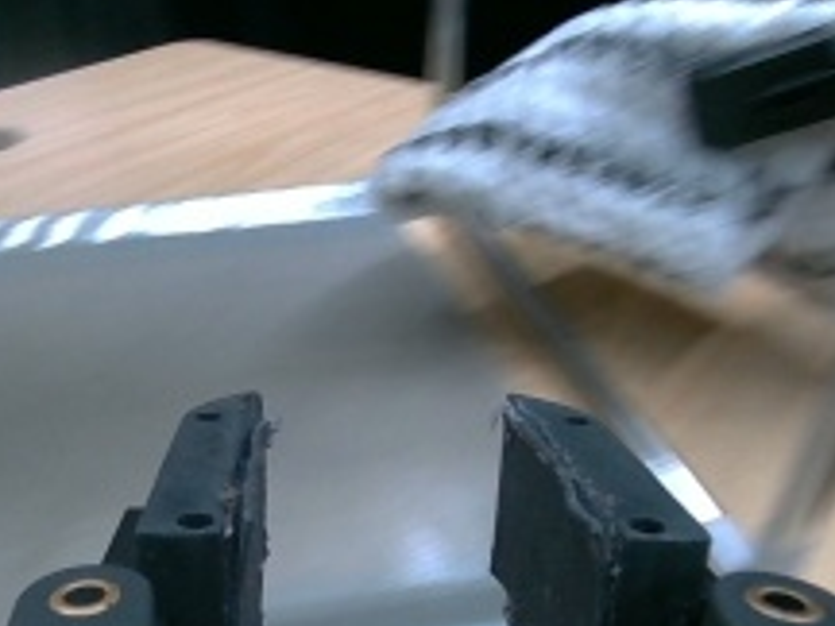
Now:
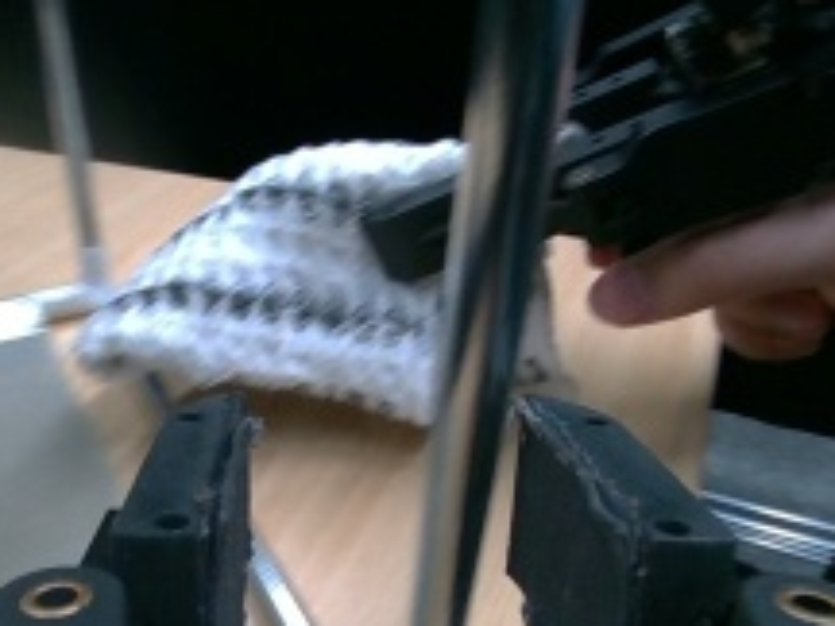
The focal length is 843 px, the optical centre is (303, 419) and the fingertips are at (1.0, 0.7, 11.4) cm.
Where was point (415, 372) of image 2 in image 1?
[714, 244]
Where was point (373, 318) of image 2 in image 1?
[677, 183]
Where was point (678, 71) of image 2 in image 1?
out of view
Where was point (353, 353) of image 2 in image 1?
[652, 217]
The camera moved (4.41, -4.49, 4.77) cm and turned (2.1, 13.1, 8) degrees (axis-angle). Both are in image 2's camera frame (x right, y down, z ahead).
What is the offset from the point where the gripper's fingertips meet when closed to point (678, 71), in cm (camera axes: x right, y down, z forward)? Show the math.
In image 1: out of view, so can't triangulate
Estimated depth: about 21.8 cm
Right of the camera = (x - centre x) * depth / focal length = (678 - 303) * 21.8 / 843 = 9.7 cm
Down from the camera = (y - centre y) * depth / focal length = (71 - 419) * 21.8 / 843 = -9.0 cm
From the fingertips = (right, down, depth) - fingertips = (9.7, -9.0, 21.8) - (1.0, 0.7, 11.4) = (8.7, -9.7, 10.4) cm
Is that point where the fingertips would close? no
